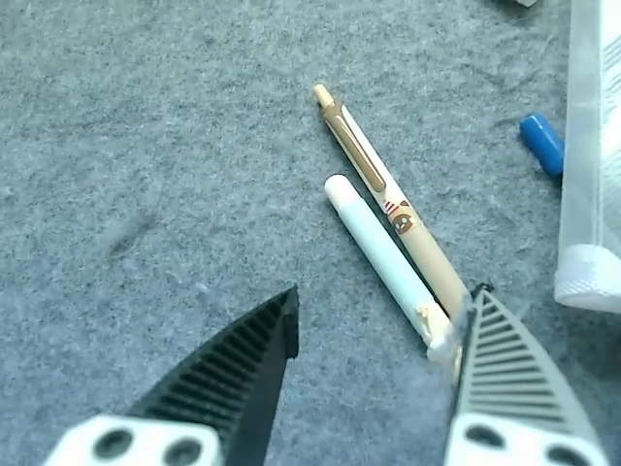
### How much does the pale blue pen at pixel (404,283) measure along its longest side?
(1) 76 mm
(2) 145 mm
(1)

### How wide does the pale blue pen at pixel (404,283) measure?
12 mm

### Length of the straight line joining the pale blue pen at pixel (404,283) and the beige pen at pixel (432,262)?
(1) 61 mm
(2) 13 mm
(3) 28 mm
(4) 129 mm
(2)

